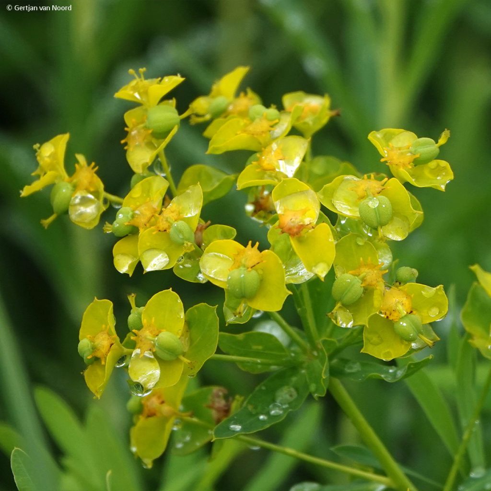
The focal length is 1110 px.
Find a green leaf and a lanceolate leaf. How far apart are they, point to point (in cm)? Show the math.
Green leaf: pixel (373, 462), depth ≈ 12.6 cm
Lanceolate leaf: pixel (375, 369), depth ≈ 11.4 cm
Difference across the image ≈ 1.2 cm
Depth difference = 12.6 - 11.4 = 1.2 cm
Straight-line distance = √(difference across the image² + depth difference²) = √(1.2² + 1.2²) = 1.7 cm
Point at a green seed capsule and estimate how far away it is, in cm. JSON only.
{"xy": [347, 289], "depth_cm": 10.8}
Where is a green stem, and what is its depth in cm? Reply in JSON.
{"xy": [302, 455], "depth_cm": 12.0}
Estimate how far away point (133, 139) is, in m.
0.120
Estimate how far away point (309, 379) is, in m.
0.114
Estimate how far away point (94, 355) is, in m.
0.110
